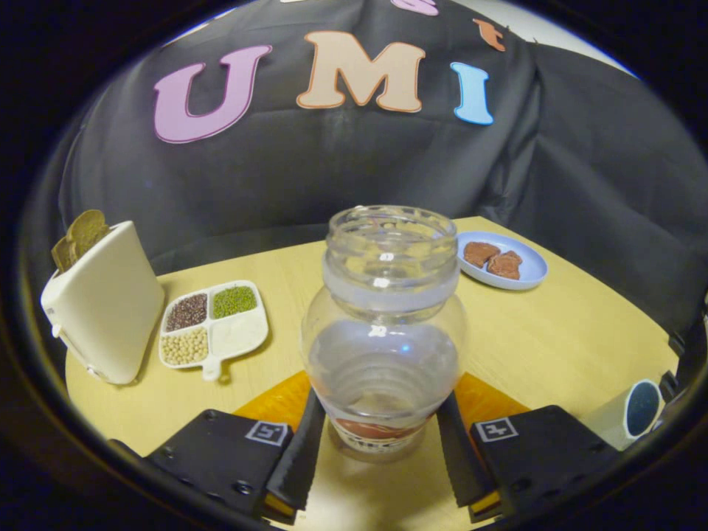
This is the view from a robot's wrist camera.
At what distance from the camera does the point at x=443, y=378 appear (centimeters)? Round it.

7 centimeters

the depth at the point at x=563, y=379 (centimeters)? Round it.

17 centimeters

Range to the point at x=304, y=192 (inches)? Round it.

21 inches

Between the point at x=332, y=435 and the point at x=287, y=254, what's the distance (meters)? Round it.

0.34 meters

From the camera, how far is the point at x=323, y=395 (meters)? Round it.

0.08 meters

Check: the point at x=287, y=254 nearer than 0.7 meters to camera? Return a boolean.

true

